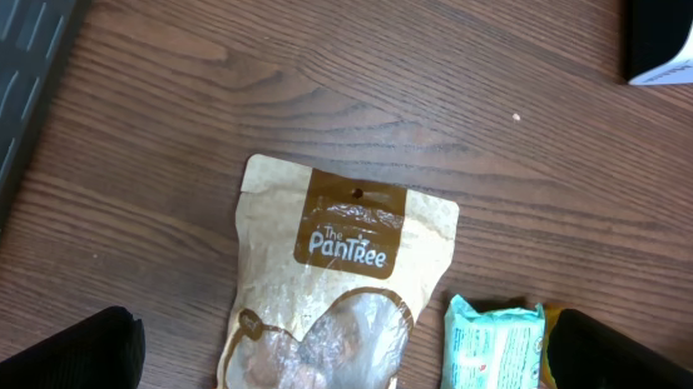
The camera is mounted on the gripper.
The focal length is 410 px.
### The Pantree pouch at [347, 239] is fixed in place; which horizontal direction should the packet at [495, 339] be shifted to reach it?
left

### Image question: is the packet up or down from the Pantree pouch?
down

